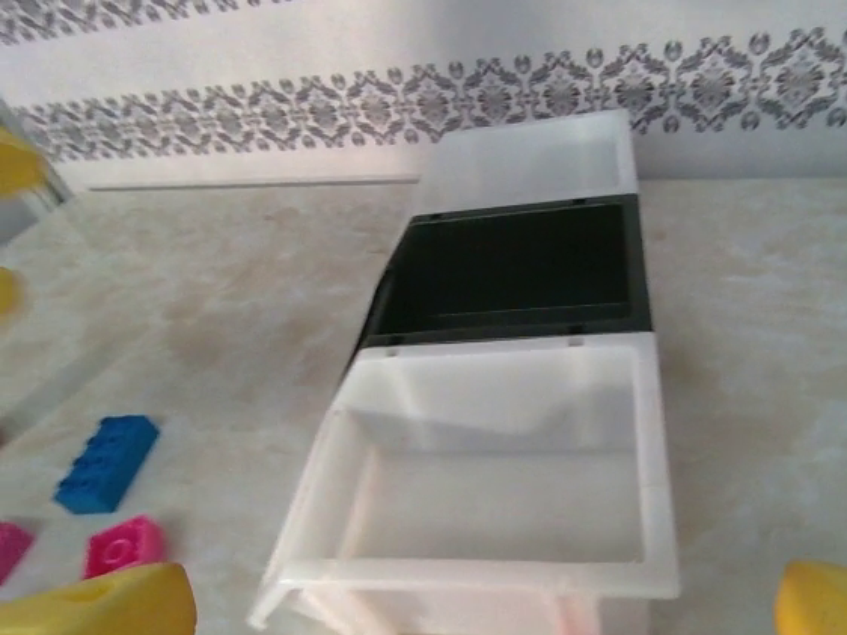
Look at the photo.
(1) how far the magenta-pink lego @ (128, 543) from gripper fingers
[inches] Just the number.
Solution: 11.8
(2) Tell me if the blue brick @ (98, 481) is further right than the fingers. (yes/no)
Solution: No
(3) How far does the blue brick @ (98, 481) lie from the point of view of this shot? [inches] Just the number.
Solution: 14.0
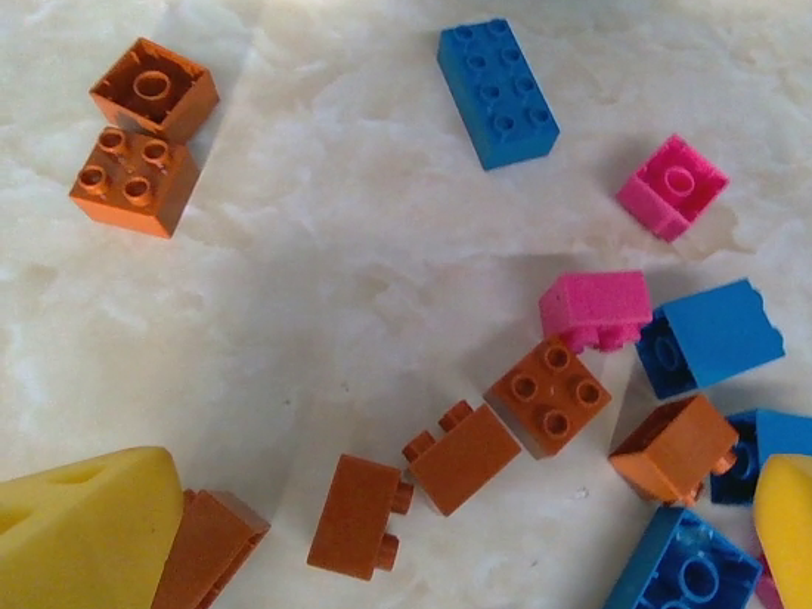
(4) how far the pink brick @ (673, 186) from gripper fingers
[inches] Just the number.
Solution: 7.6
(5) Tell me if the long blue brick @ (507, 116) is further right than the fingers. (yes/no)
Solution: Yes
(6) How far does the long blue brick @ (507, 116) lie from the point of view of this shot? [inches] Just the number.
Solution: 9.4
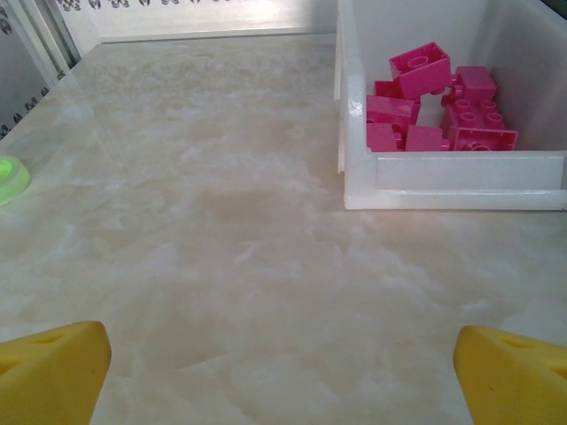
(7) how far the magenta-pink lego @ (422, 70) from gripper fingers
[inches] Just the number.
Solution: 7.9
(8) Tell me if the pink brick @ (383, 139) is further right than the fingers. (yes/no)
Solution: Yes
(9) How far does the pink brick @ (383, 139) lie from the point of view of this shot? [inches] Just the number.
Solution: 8.0
